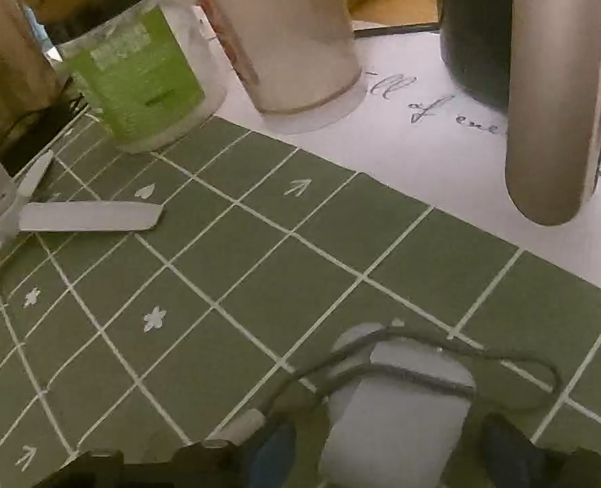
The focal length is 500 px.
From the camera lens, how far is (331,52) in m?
0.273

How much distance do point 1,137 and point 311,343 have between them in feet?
1.331

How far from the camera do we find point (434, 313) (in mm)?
191

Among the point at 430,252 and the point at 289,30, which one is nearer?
the point at 430,252

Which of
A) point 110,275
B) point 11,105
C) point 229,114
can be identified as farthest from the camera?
point 11,105

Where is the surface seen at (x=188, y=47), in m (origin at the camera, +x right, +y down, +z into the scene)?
(-0.079, -0.133, 0.325)

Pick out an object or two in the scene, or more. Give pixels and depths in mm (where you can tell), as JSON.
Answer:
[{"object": "small grey soft pouch", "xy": [390, 429], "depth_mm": 141}, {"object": "thin cord", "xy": [495, 356]}, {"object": "green jar", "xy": [138, 82], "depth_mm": 314}]

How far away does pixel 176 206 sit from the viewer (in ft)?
0.964

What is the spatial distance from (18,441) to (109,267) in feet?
0.358

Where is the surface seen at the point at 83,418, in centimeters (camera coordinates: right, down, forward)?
(-10.4, 7.7, 21.4)

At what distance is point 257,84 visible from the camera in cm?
28.8

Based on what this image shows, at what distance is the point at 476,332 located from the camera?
179mm

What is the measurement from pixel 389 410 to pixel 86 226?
230mm

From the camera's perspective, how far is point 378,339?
0.177m

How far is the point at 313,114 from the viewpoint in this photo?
29.3 centimetres

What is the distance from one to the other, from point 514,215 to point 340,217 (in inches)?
3.17

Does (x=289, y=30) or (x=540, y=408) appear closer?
(x=540, y=408)

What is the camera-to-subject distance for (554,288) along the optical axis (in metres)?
0.179
